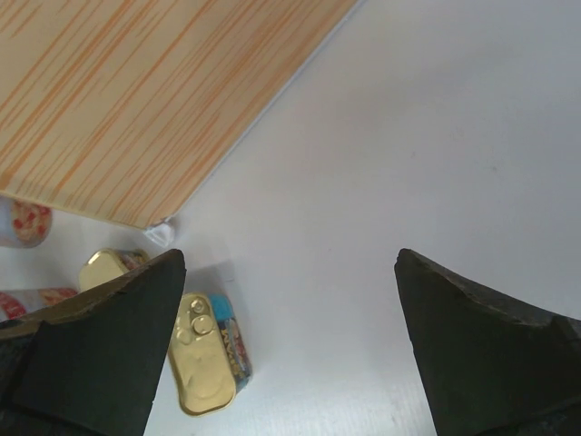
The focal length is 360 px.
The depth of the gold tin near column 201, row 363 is 30.6 cm.
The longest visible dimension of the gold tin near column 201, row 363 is 10.0 cm.
